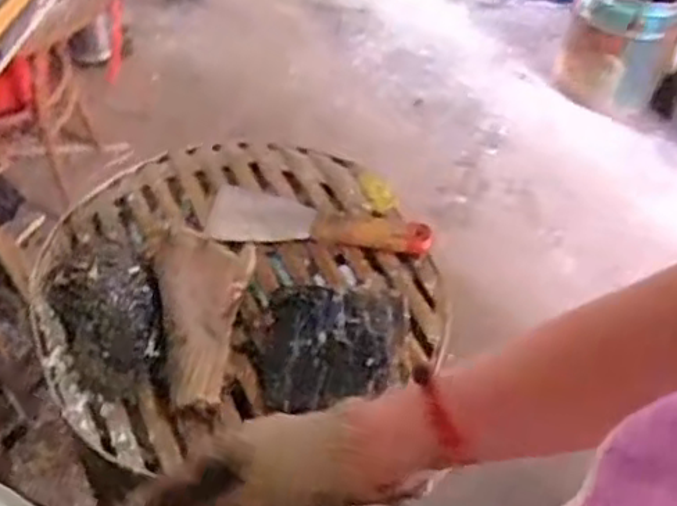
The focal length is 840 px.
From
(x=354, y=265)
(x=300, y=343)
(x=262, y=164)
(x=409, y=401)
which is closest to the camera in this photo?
(x=409, y=401)

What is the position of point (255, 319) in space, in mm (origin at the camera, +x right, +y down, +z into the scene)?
(-74, 60, 745)

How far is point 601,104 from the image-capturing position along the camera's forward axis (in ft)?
7.077

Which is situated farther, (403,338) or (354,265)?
(354,265)

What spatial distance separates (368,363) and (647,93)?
172.2 centimetres

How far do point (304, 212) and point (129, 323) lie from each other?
219 millimetres

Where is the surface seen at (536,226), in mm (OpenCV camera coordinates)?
(426, -54, 1845)

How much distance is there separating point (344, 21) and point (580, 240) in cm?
83.8

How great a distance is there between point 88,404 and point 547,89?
1743mm

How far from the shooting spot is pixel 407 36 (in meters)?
2.195

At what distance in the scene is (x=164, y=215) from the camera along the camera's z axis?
841mm

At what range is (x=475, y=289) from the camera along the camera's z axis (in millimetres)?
1778

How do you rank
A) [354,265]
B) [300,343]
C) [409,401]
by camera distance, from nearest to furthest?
[409,401] → [300,343] → [354,265]

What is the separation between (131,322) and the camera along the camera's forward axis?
703 millimetres

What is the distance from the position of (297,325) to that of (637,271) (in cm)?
130.2

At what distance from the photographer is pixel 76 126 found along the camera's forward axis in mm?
1853

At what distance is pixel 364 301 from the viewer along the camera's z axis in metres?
0.743

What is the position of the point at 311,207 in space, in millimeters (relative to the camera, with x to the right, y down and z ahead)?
(-28, -45, 845)

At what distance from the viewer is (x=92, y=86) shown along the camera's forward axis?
1878 millimetres

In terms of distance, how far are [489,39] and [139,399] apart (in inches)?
69.24

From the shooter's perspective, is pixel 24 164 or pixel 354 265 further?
pixel 24 164

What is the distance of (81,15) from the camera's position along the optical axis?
1.397 m

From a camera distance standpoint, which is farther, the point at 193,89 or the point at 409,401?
the point at 193,89
